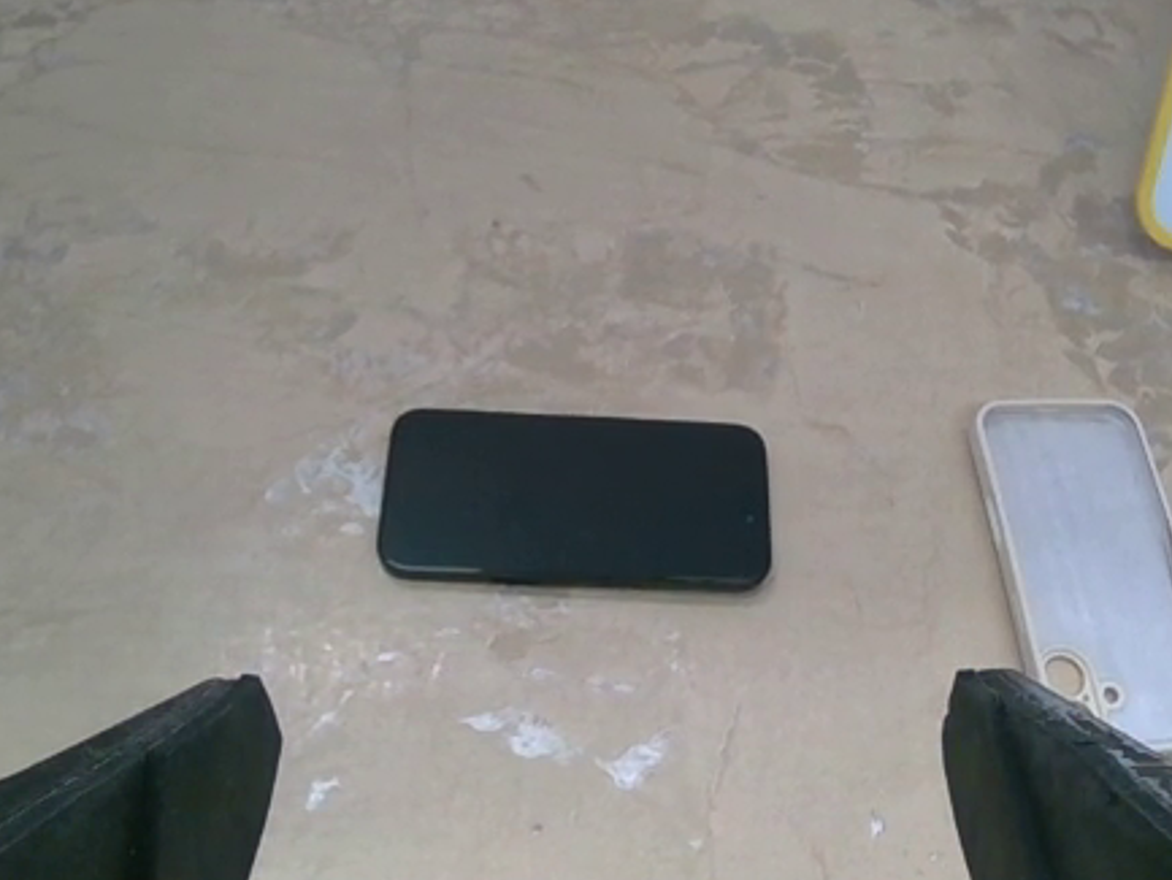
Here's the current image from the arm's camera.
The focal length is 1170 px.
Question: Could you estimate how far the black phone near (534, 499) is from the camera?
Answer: Roughly 17.3 inches

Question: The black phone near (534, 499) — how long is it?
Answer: Roughly 5.7 inches

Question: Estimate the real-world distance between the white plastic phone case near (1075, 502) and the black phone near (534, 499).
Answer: Roughly 8.7 inches

